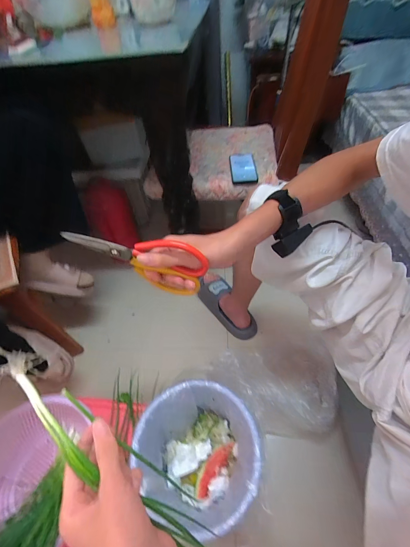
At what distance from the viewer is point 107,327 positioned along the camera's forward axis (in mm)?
1015

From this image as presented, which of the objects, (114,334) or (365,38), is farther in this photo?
(365,38)

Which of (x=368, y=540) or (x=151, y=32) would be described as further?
(x=151, y=32)

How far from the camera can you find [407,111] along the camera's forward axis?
1044 millimetres

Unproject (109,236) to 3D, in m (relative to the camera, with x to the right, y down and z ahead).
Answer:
(-0.460, -0.180, 1.234)

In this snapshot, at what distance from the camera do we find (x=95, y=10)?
71.7 cm

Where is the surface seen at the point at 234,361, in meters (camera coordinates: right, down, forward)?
(0.095, 0.283, 0.826)

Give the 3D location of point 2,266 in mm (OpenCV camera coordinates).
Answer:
(-487, -17, 616)

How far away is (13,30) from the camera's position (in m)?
0.757

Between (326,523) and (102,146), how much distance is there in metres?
1.385

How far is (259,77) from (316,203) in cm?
129.7

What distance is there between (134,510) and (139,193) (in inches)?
48.91

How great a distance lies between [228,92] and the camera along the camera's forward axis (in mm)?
1543

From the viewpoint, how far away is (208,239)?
1.175 ft

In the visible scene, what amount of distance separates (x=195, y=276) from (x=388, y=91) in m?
1.456

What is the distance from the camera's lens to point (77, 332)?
0.990 meters

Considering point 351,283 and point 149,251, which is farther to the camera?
point 351,283

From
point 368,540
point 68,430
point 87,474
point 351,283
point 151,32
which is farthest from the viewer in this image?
point 151,32

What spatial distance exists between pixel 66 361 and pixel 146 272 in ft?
1.827

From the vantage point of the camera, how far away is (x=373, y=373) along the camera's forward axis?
45.4 centimetres

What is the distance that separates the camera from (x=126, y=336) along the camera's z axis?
0.978m

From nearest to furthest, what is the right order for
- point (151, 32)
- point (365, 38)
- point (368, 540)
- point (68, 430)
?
point (368, 540) → point (68, 430) → point (151, 32) → point (365, 38)

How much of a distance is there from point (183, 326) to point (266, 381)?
367 mm
